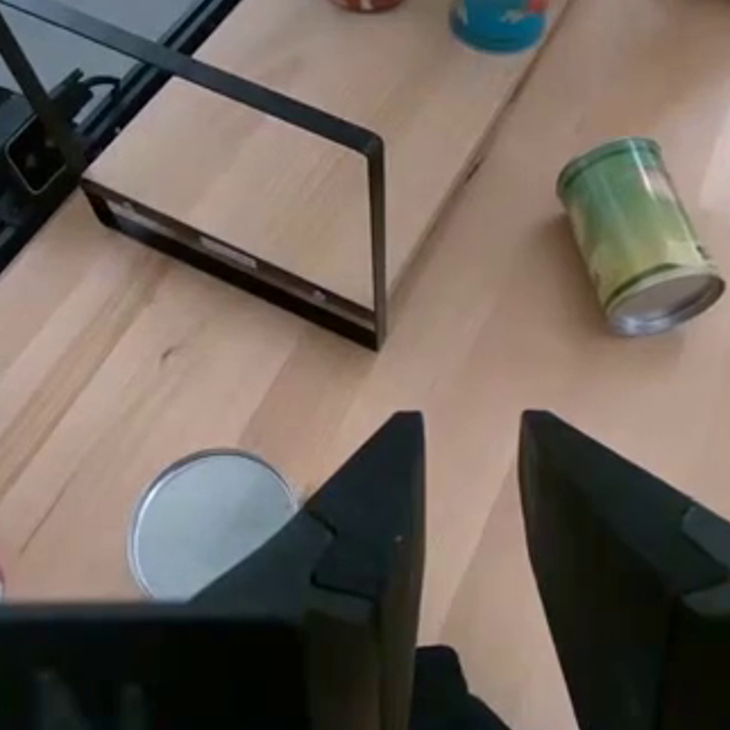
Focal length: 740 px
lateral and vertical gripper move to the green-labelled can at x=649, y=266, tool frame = 11.9 centimeters right; 5.3 centimeters down
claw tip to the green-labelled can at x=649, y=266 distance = 31.2 centimeters
